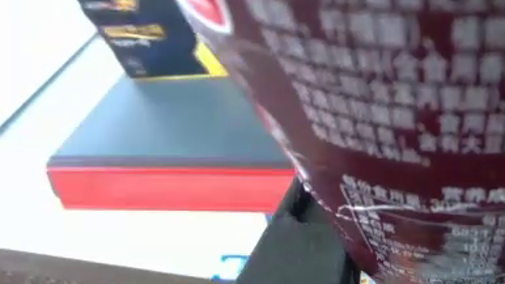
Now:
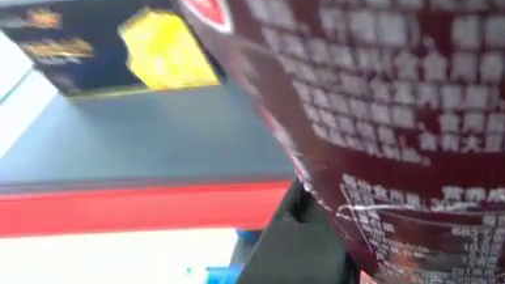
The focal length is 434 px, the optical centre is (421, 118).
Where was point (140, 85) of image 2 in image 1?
[202, 71]
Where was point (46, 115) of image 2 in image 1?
[113, 94]
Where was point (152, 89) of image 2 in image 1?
[212, 75]
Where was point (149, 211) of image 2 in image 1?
[208, 190]
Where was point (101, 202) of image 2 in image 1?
[163, 178]
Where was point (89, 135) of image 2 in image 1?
[153, 115]
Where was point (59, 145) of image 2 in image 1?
[125, 123]
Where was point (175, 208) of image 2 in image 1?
[233, 189]
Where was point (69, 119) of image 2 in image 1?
[134, 100]
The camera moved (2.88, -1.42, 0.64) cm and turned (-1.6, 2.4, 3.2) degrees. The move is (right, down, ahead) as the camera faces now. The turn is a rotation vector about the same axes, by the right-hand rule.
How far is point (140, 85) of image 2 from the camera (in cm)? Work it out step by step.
In image 1: (202, 71)
Lens distortion: small
Without the rotation = (202, 71) rotated by (1.6, -2.4, -3.2) degrees = (175, 71)
Parallax in x = 175 - 140 = 35 px
Pixels from centre = 175 - 421 = -246 px
Depth = (focal length * move right - pixels from centre * move ahead) / parallax = (434 * 2.88 - (-246) * 0.64) / 35 = (1249.92 - (-157.44)) / 35 = 1407.36 / 35 = 40.2 cm
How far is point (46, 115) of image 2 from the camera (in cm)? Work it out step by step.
In image 1: (113, 94)
Lens distortion: too large to triangulate
Depth by eye: about 39.0 cm
